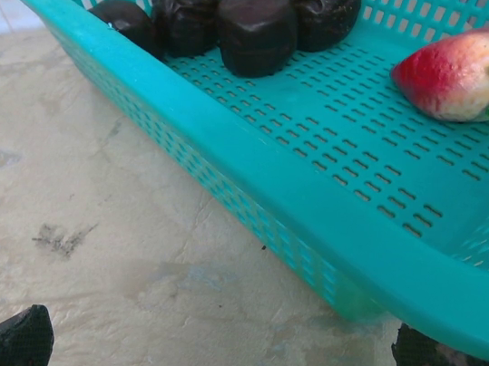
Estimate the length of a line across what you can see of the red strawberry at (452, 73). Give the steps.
Physical size ~ 4.5 cm
Edges: (452, 36), (452, 120)
Size in pixels = 120 - 36 = 84 px
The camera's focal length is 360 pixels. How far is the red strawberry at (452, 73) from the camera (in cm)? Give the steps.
Depth = focal length * physical size / size in pixels = 360 * 4.5 / 84 = 19.3 cm
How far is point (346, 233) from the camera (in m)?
0.082
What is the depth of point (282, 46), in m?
0.243
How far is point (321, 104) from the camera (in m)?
0.239
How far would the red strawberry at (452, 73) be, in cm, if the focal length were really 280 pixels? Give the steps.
Depth = focal length * physical size / size in pixels = 280 * 4.5 / 84 = 15.0 cm
